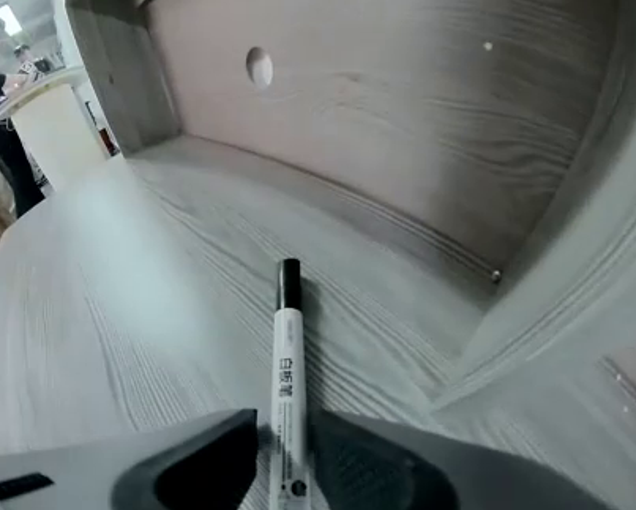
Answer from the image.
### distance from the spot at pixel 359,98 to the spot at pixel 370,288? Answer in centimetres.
13.0 cm

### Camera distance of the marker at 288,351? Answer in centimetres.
10.7 cm

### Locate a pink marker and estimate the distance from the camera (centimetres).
There isn't a pink marker in this view.

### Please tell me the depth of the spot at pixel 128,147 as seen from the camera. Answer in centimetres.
38.0 cm

